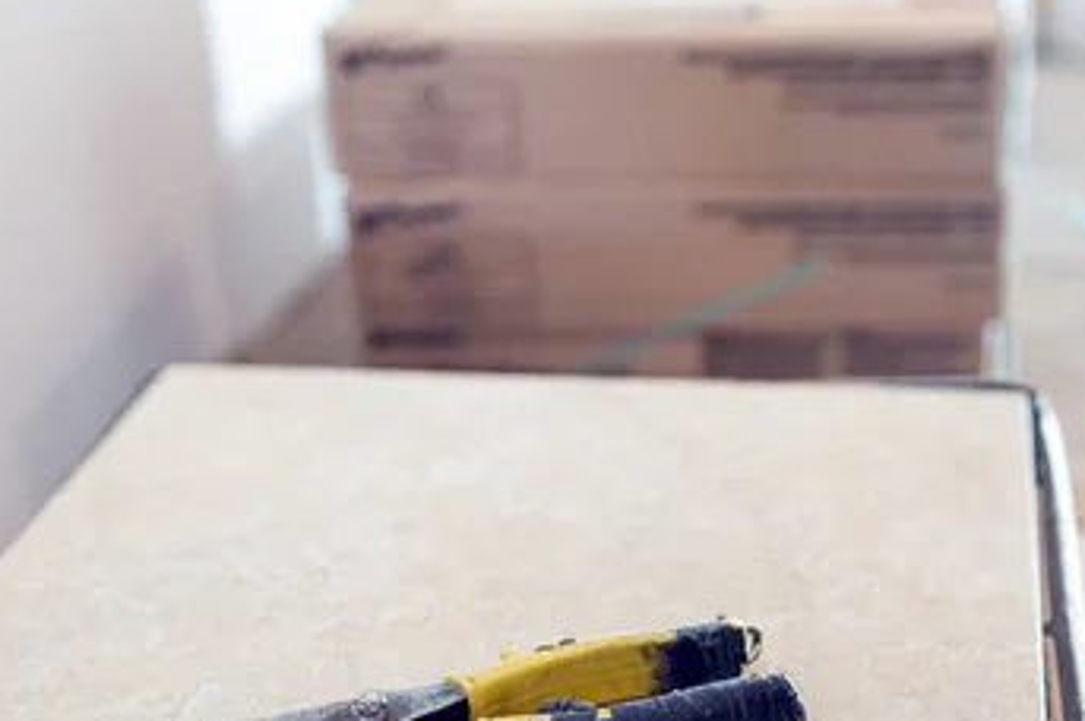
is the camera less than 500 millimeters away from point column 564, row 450 no
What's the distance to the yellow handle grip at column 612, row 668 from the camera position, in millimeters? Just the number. 939
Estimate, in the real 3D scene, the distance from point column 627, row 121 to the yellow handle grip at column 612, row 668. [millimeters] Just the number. 514
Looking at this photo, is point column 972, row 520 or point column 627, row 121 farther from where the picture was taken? point column 627, row 121
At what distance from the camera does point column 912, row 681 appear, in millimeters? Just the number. 950
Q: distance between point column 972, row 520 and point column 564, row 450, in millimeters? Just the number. 159
